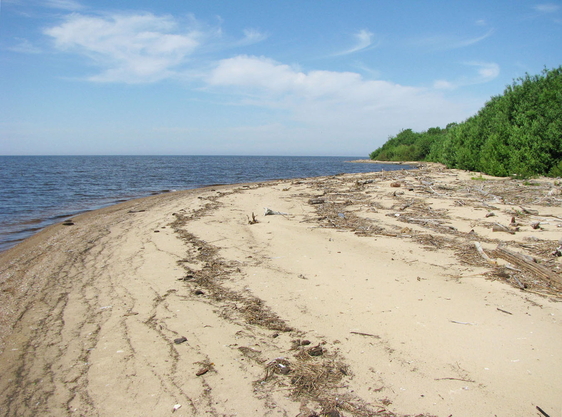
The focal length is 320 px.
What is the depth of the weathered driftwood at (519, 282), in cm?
491.4
